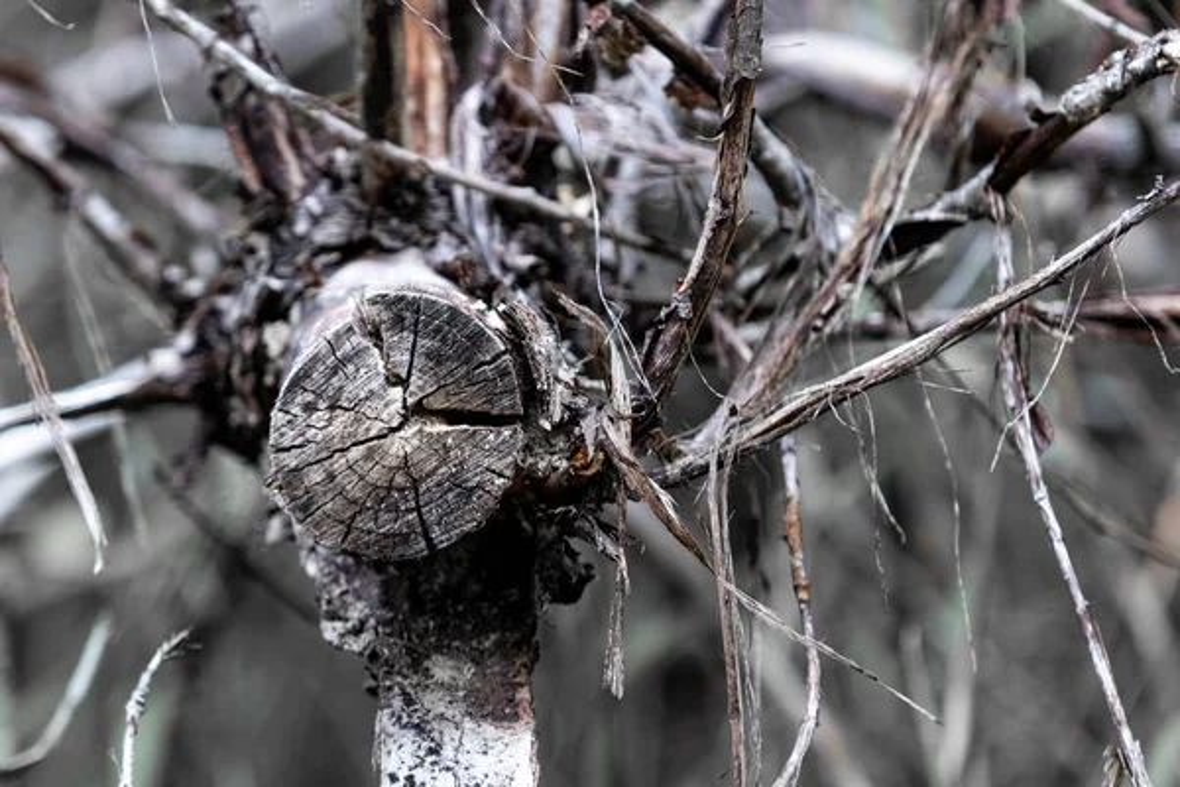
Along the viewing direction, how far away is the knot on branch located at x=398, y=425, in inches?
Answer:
Approximately 11.4 inches.
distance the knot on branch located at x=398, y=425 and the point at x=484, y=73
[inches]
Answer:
Approximately 5.2 inches.
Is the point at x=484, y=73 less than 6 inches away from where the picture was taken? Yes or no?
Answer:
no
